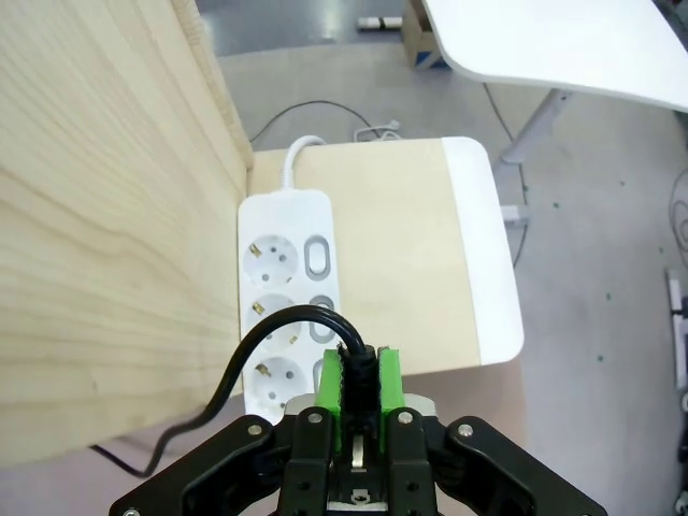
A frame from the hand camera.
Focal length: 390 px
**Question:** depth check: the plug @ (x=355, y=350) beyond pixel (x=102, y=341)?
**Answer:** Yes.

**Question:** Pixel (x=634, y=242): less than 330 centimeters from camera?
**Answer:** Yes.

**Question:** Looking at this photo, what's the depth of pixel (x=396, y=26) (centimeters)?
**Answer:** Somewhere near 152.7 centimeters.

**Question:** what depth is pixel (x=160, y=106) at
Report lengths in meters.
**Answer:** About 0.143 meters.

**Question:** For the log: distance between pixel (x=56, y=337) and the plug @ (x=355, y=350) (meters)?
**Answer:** roughly 0.094 meters

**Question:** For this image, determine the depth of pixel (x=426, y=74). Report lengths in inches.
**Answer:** Looks like 58.2 inches.

